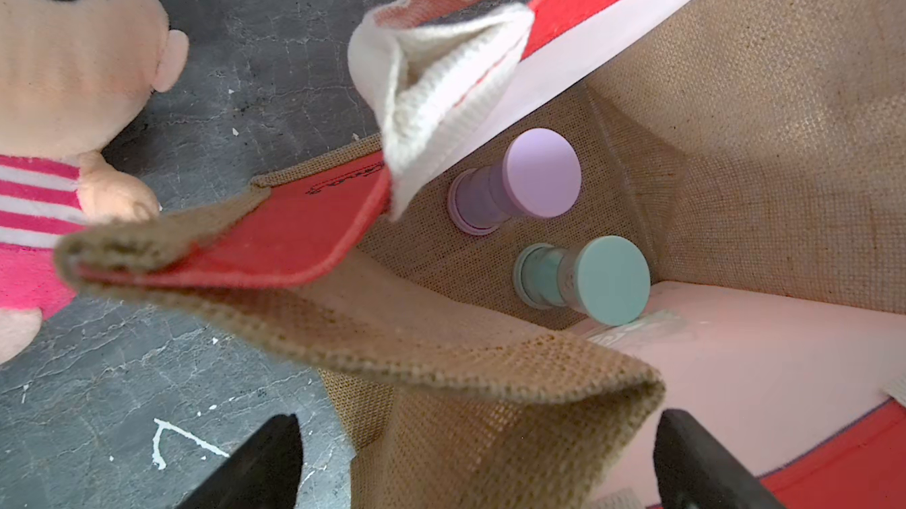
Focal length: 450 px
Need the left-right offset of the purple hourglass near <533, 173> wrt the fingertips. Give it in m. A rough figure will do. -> 0.03 metres to the right.
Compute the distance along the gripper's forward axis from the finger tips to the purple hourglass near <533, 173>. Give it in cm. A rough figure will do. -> Roughly 14 centimetres.
